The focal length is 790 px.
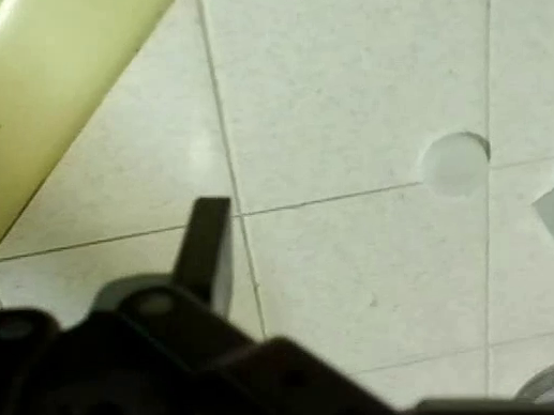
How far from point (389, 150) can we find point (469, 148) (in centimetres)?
3.6

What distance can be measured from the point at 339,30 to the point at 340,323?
15.2cm

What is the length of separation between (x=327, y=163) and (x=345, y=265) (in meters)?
0.057

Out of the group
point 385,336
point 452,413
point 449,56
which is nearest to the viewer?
point 452,413

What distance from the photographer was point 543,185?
35.2 centimetres

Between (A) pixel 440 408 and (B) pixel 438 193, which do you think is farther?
(B) pixel 438 193

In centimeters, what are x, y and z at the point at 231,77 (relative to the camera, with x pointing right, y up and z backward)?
(-1.7, 5.0, -30.1)

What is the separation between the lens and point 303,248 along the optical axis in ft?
1.163

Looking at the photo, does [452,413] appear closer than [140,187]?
Yes

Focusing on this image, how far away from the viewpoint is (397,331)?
15.46 inches

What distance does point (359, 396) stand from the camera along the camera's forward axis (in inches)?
3.59

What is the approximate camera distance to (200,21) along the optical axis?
287 mm

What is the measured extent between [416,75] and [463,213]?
0.077m

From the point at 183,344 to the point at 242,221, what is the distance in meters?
0.234

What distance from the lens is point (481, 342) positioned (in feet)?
1.329

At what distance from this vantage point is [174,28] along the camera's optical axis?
0.287 metres

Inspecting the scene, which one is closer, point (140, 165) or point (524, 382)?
point (140, 165)

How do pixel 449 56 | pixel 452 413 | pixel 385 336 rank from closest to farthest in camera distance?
pixel 452 413 < pixel 449 56 < pixel 385 336

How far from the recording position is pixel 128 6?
0.276m

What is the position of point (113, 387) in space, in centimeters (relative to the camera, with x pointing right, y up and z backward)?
(-2.4, -2.6, -11.6)

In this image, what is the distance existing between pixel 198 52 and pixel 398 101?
8.4 centimetres

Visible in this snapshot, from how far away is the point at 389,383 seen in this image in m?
0.413

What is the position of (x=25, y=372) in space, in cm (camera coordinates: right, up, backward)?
(-3.1, -2.1, -10.1)
